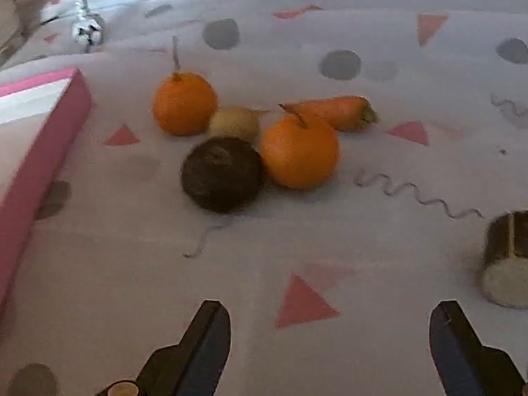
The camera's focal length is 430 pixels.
Is the dark round fruit near (220, 171) more than 9 centimeters wide? Write 1 for yes and 0 for no. Answer: 0
Which direction, right or left, gets the dark round fruit near (220, 171) over to the carrot? Answer: right
